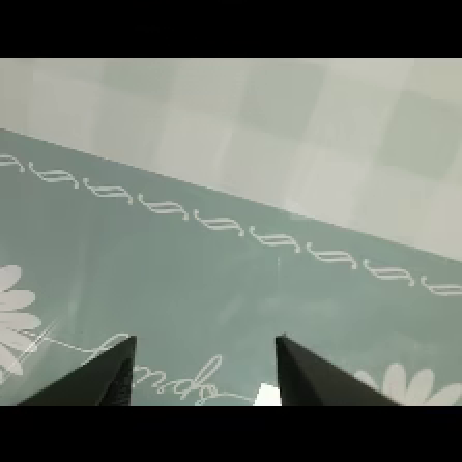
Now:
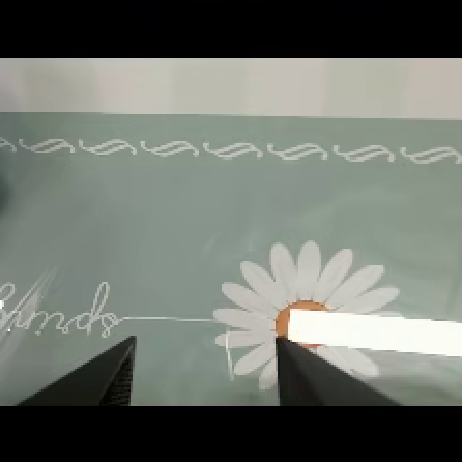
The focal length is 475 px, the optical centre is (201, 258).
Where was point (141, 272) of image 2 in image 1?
[259, 356]
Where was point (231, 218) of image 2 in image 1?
[363, 330]
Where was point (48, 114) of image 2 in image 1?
[231, 197]
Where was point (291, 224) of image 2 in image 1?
[417, 350]
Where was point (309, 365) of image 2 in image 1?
on the gripper
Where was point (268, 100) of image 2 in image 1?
[437, 239]
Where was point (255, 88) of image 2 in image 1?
[430, 226]
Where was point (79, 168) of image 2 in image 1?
[240, 250]
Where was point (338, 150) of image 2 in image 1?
out of view
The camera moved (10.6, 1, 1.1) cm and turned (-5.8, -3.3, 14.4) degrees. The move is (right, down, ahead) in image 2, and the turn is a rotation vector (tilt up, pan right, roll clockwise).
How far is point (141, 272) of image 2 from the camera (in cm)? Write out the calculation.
In image 1: (259, 356)
Lens distortion: small
Without the rotation = (259, 356) rotated by (5.8, 3.3, -14.4) degrees = (302, 287)
Parallax in x = 302 - 141 = 161 px
Pixels from centre = 302 - 201 = 101 px
Depth = (focal length × move right - pixels from centre × move ahead) / parallax = (475 × 10.6 - 101 × 1.1) / 161 = (5035 - 111.1) / 161 = 4923.9 / 161 = 30.6 cm
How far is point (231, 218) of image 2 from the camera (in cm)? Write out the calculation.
In image 1: (363, 330)
Lens distortion: small
Without the rotation = (363, 330) rotated by (5.8, 3.3, -14.4) degrees = (400, 236)
Parallax in x = 400 - 231 = 169 px
Pixels from centre = 400 - 201 = 199 px
Depth = (focal length × move right - pixels from centre × move ahead) / parallax = (475 × 10.6 - 199 × 1.1) / 169 = (5035 - 218.9) / 169 = 4816.1 / 169 = 28.5 cm
